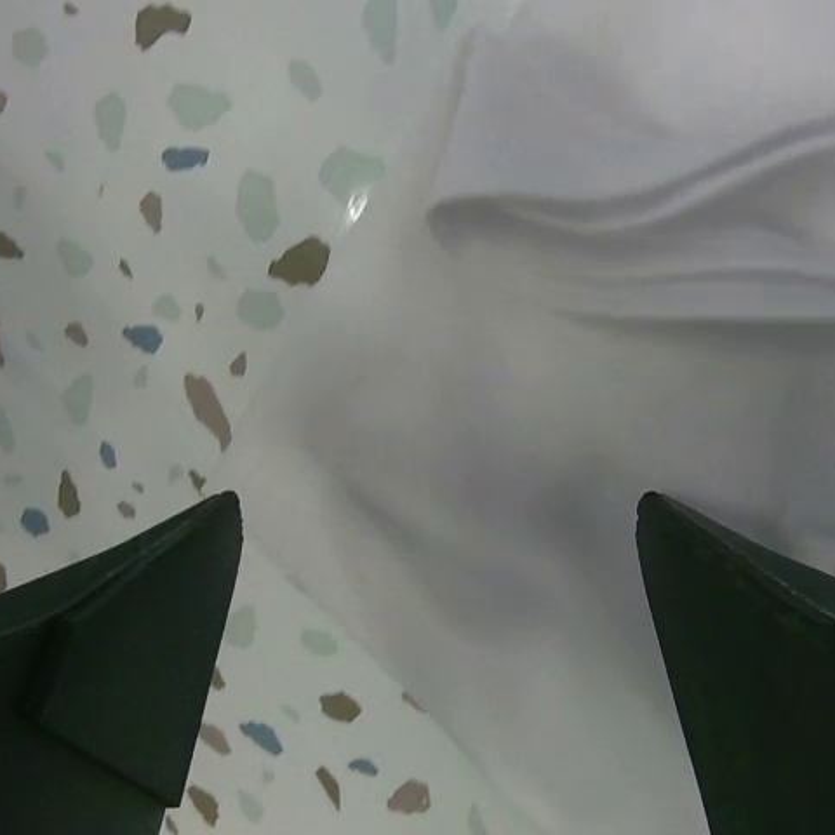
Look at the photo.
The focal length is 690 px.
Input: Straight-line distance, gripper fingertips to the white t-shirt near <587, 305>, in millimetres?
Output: 58 millimetres
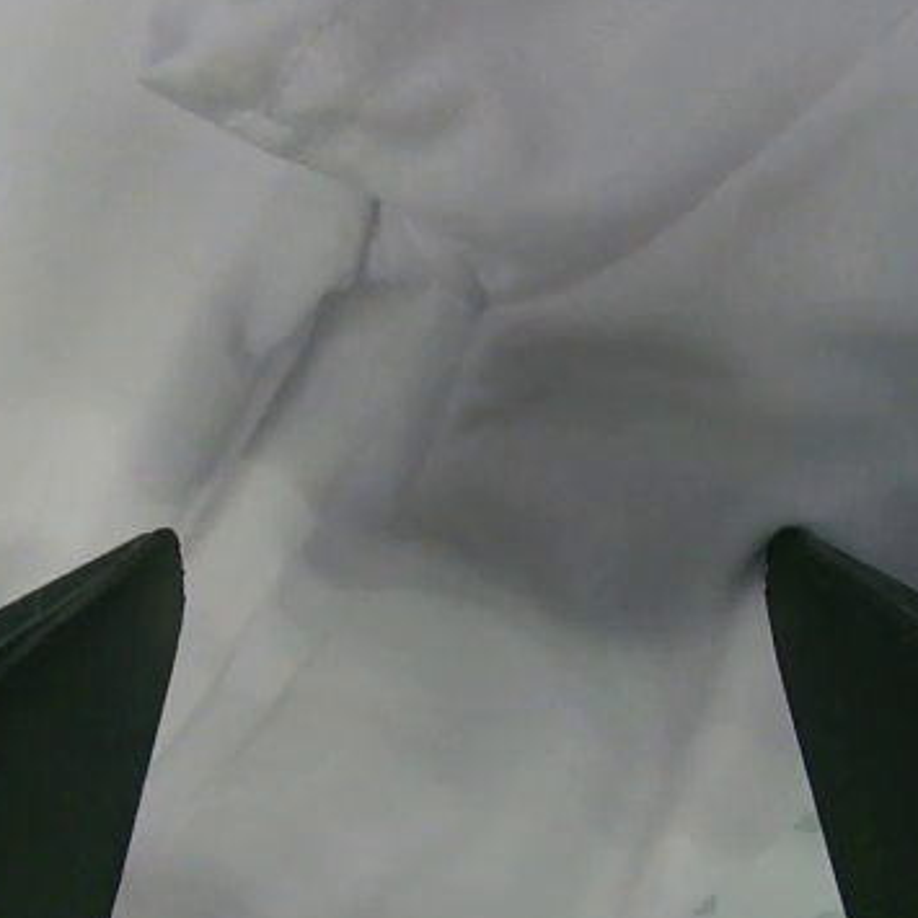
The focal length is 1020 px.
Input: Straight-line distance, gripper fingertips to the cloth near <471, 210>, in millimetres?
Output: 50 millimetres
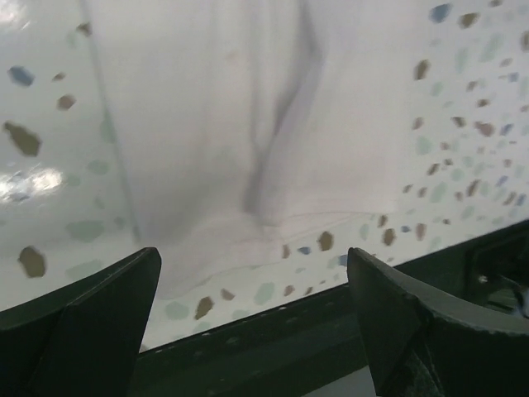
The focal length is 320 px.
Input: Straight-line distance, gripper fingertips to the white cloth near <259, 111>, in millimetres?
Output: 103 millimetres
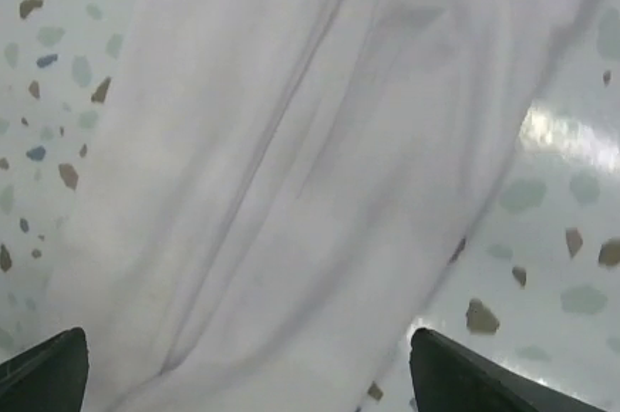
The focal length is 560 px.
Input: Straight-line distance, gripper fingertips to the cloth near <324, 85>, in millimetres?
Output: 184 millimetres
